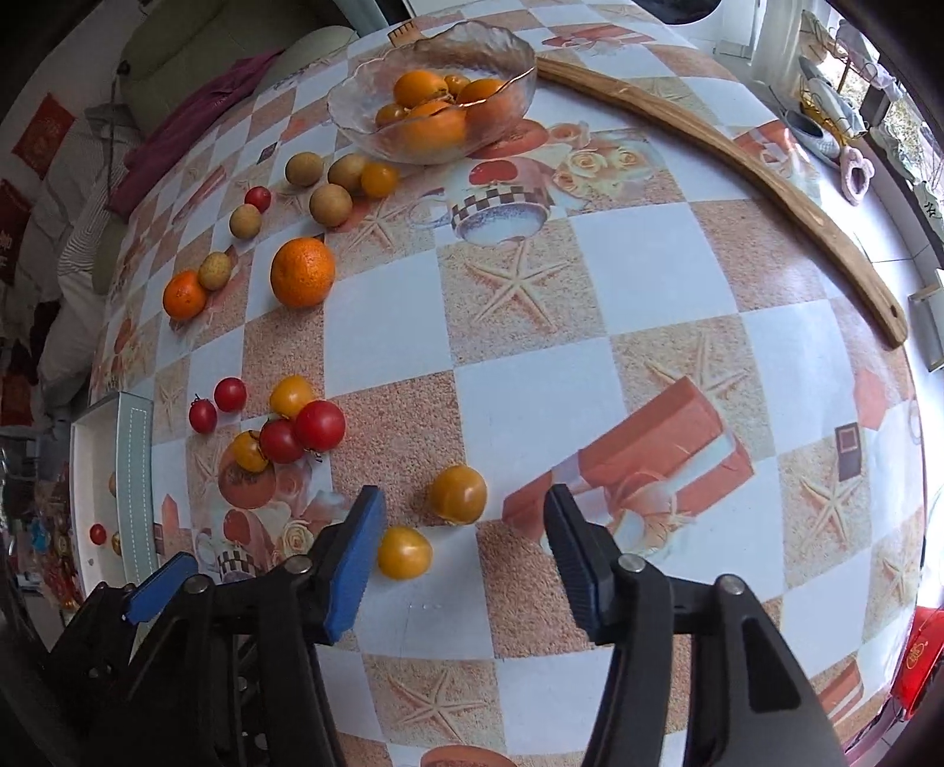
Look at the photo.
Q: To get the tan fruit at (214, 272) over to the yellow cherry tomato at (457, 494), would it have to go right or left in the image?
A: Right.
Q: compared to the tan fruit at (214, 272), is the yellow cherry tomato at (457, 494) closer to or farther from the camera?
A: Closer.
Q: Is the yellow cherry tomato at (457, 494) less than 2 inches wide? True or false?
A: True.
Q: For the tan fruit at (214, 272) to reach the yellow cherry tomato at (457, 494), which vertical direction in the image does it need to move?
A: Down.
